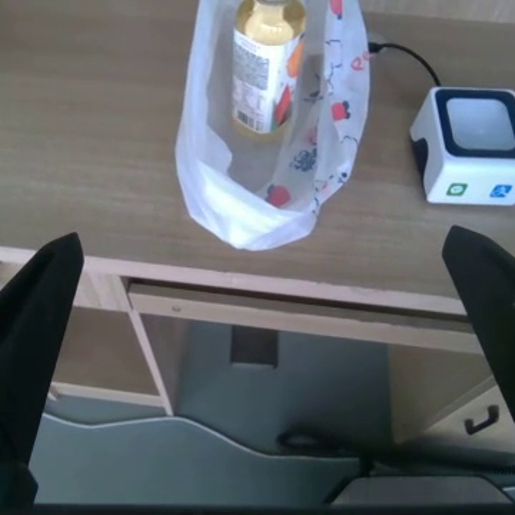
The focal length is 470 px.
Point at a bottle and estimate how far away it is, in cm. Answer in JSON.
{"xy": [269, 27], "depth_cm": 43.9}
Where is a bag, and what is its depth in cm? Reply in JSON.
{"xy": [248, 209], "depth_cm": 39.4}
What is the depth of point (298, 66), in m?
0.494
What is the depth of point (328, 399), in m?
1.113
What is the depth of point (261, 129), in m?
0.535
